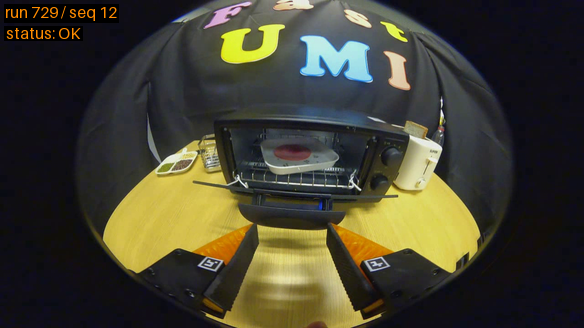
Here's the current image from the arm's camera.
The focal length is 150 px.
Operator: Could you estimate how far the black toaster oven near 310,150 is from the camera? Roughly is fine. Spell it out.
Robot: Twelve inches
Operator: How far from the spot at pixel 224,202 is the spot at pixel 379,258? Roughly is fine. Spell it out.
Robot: Eleven inches
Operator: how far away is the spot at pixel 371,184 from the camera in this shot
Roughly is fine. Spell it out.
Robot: Nine inches
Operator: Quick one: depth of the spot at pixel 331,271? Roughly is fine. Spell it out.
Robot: Six inches
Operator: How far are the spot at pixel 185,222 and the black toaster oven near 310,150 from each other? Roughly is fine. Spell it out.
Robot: Twelve inches
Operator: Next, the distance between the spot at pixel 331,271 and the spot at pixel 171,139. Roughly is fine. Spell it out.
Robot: Forty inches
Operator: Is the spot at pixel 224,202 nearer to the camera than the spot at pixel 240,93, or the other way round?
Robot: The spot at pixel 224,202
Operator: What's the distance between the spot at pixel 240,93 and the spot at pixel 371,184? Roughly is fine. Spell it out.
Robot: Twenty-eight inches
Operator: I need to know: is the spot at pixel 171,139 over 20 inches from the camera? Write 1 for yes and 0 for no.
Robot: 1
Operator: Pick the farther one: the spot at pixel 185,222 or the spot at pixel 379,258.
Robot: The spot at pixel 185,222
